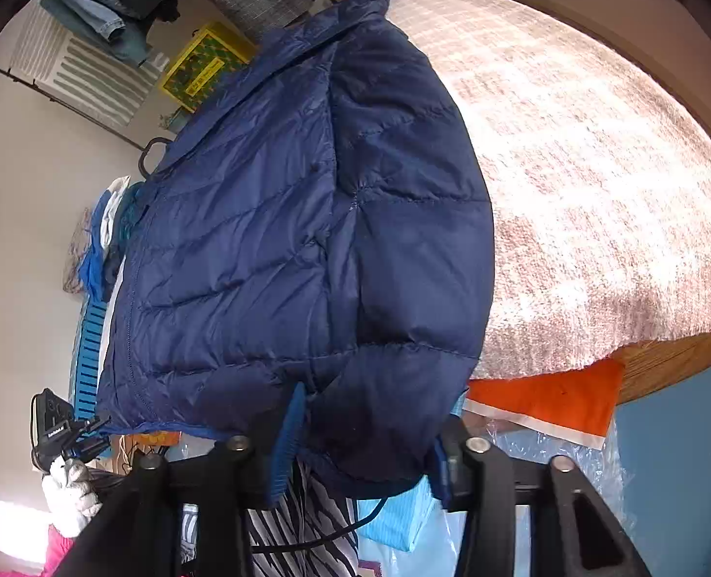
1. How far does the point at x=538, y=427 sit from the point at x=387, y=213?
A. 0.340 m B. 0.225 m
A
2. How far does the point at x=470, y=478 sit from the point at x=147, y=367?
A. 0.115 m B. 0.226 m
B
3. How far does the point at x=455, y=280 sit from the point at x=212, y=465?
A. 0.054 m B. 0.298 m C. 0.095 m D. 0.169 m
C
4. Is the point at x=147, y=367 in front of the point at x=470, y=478, as seen from the camera?
A. No B. Yes
A
5. Find the distance between the point at x=212, y=465 and the camera.
A. 0.062 m B. 0.029 m
A
6. For this image, determine the depth of the point at x=538, y=427.
A. 0.145 m B. 0.291 m
B
